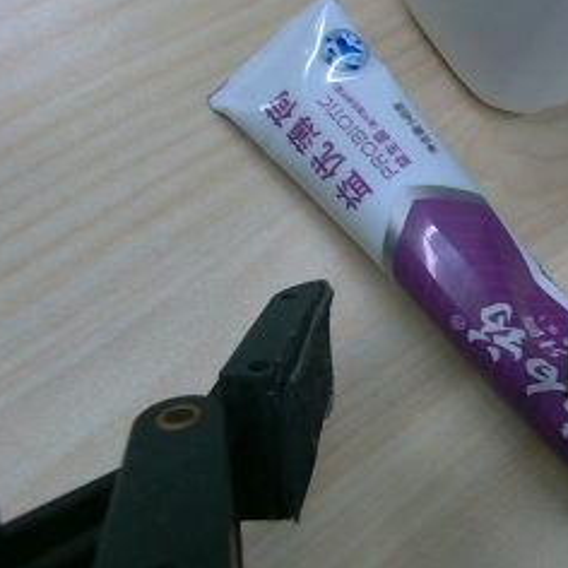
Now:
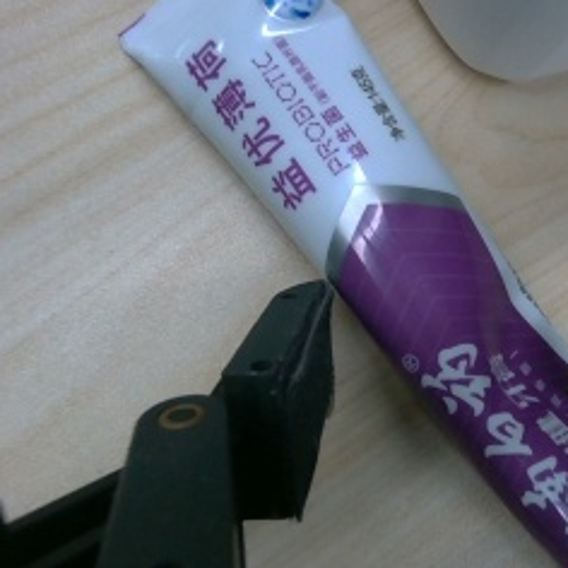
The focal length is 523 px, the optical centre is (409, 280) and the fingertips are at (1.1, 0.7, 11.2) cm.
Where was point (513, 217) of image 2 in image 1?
[532, 219]
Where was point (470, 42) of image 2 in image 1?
[486, 82]
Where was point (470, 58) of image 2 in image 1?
[487, 97]
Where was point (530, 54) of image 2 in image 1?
[535, 90]
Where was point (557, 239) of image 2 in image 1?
out of view
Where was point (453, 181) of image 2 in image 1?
[479, 187]
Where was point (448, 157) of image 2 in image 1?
[476, 174]
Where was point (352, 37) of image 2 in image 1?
[393, 82]
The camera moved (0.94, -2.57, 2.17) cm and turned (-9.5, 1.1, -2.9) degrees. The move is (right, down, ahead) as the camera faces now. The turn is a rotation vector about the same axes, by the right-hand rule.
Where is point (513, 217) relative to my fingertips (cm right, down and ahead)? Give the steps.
Match in image 1: (532, 219)
Lens distortion: small
With the camera's turn undone = (532, 219) rotated by (9.5, -1.1, 2.9) degrees = (531, 135)
Parallax in y = 135 − 217 = -82 px
Pixels from centre = 135 − 280 = -145 px
Depth = (focal length × move down − pixels from centre × move ahead) / parallax = (523 × (-2.57) − (-145) × 2.17) / (-82) = (-1344.11 − (-314.65)) / (-82) = -1029.46 / (-82) = 12.6 cm
Right of the camera = (x − centre x) × depth / focal length = (513 − 409) × 12.6 / 523 = 2.5 cm
Down from the camera = (y − centre y) × depth / focal length = (217 − 280) × 12.6 / 523 = -1.5 cm
From the fingertips = (right, down, depth) − fingertips = (2.5, -1.5, 12.6) − (1.1, 0.7, 11.2) = (1.4, -2.2, 1.4) cm
If I closed now, would that point be between the fingertips? no
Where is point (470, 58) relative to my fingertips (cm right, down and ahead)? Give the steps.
Match in image 1: (487, 97)
Lens distortion: small
With the camera's turn undone = (487, 97) rotated by (9.5, -1.1, 2.9) degrees = (494, -2)
Parallax in y = -2 − 58 = -60 px
Pixels from centre = -2 − 280 = -282 px
Depth = (focal length × move down − pixels from centre × move ahead) / parallax = (523 × (-2.57) − (-282) × 2.17) / (-60) = (-1344.11 − (-611.94)) / (-60) = -732.17 / (-60) = 12.2 cm
Right of the camera = (x − centre x) × depth / focal length = (470 − 409) × 12.2 / 523 = 1.4 cm
Down from the camera = (y − centre y) × depth / focal length = (58 − 280) × 12.2 / 523 = -5.2 cm
From the fingertips = (right, down, depth) − fingertips = (1.4, -5.2, 12.2) − (1.1, 0.7, 11.2) = (0.3, -5.9, 1.0) cm
If I closed now, would that point be between the fingertips? no
